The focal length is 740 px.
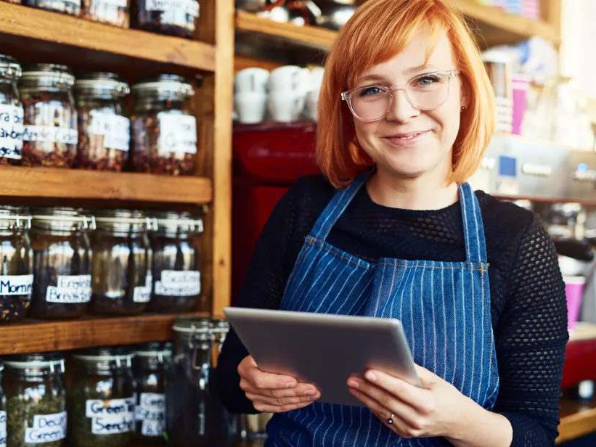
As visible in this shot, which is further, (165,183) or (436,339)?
(165,183)

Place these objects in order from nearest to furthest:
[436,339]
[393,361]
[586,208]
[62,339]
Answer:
[393,361] < [436,339] < [62,339] < [586,208]

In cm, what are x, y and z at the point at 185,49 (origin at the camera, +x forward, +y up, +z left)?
(151, 36, 23)

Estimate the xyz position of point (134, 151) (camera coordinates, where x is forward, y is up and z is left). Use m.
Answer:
(1.50, 0.15, 0.33)

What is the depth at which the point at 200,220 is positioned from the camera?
156 cm

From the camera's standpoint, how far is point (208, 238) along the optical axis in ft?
5.22

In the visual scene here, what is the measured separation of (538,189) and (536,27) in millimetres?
825

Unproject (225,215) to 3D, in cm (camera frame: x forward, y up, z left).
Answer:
(159, 2, 16)

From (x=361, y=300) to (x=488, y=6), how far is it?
4.68 feet

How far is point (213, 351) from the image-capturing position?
1.50m

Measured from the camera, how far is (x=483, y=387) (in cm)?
112

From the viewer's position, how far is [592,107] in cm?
274

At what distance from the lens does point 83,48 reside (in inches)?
54.0

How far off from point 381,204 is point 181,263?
48 cm

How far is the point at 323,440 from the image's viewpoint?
1158 millimetres

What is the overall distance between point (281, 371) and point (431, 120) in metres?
0.44

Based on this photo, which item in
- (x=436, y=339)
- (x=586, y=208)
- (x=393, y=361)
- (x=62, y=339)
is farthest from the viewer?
(x=586, y=208)

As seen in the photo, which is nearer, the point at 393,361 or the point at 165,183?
the point at 393,361

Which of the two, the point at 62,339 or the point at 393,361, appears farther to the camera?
the point at 62,339

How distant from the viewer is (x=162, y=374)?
152 cm

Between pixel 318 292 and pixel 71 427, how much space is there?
580 mm

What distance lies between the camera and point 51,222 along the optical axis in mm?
1350

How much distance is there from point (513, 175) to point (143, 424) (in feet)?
3.37
